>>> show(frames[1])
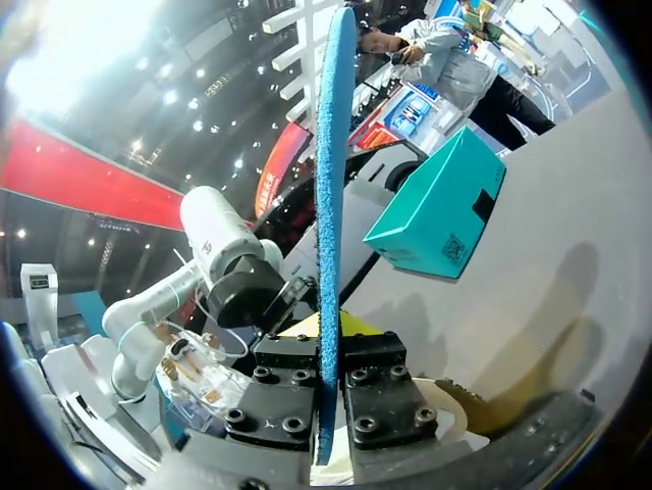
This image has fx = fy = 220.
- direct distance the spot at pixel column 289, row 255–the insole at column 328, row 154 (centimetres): 261
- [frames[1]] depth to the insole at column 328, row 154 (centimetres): 6
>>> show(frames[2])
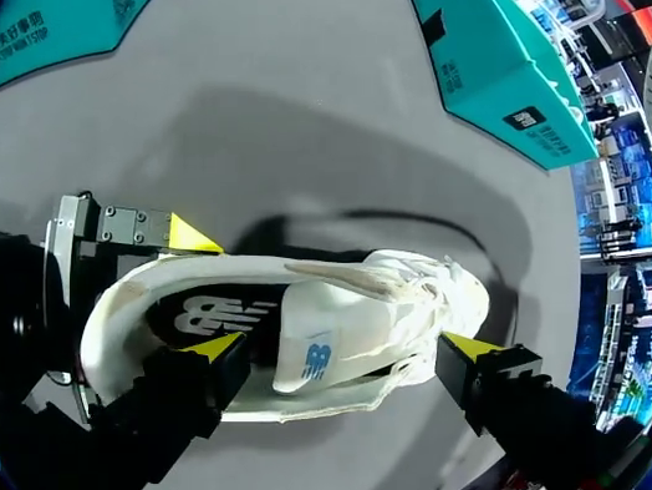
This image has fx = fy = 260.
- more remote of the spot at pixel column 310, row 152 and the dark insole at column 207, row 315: spot at pixel column 310, row 152
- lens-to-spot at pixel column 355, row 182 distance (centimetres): 23
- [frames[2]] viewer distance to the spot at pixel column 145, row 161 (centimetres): 16
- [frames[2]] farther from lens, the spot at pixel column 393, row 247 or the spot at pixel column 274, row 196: spot at pixel column 393, row 247
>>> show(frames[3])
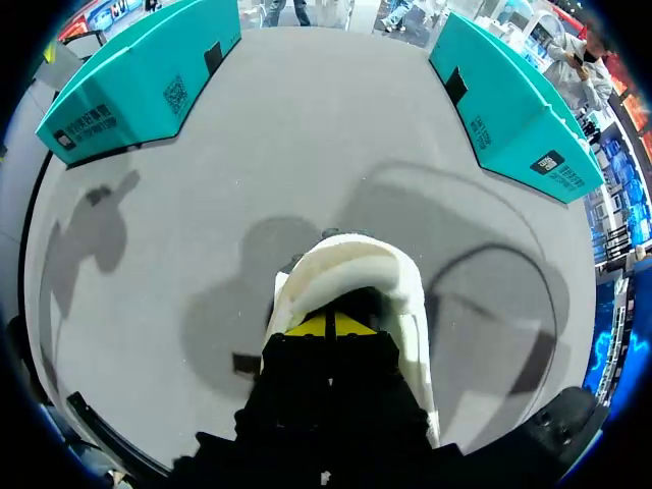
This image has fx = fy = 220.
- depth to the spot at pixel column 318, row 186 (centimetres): 20
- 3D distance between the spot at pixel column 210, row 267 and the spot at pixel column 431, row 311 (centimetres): 20
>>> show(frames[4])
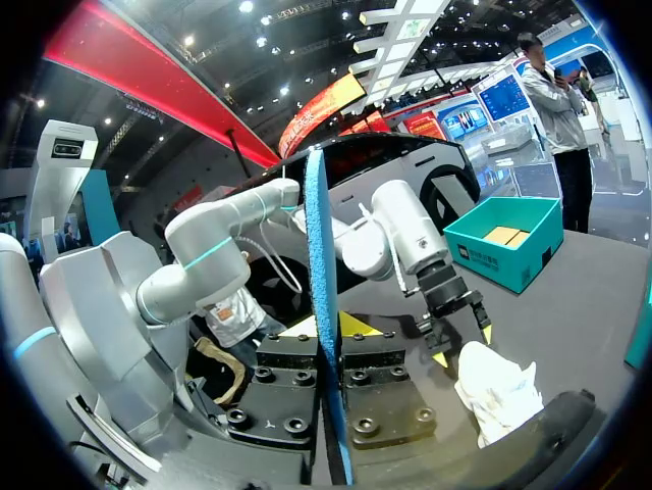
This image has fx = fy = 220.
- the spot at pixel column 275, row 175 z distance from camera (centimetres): 263
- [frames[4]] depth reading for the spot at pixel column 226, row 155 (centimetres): 557
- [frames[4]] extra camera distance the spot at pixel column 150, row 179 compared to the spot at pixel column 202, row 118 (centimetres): 70
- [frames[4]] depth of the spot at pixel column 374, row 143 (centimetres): 255
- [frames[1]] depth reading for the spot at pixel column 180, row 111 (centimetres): 362
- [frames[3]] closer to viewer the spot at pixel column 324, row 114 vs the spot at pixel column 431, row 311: spot at pixel column 431, row 311
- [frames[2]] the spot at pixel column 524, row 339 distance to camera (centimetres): 32
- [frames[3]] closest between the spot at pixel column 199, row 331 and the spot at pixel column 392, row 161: spot at pixel column 199, row 331
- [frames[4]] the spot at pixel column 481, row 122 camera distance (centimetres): 493
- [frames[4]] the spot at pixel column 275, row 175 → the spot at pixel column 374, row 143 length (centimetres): 132
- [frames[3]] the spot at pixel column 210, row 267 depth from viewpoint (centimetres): 17
